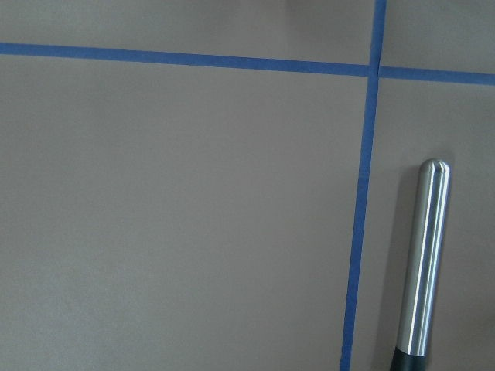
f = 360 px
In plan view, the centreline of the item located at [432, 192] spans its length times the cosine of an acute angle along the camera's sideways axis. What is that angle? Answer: approx. 85°
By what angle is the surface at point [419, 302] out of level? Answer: approx. 9°
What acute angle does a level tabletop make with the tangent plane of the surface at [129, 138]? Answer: approx. 0°
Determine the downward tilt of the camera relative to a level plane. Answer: approx. 85°
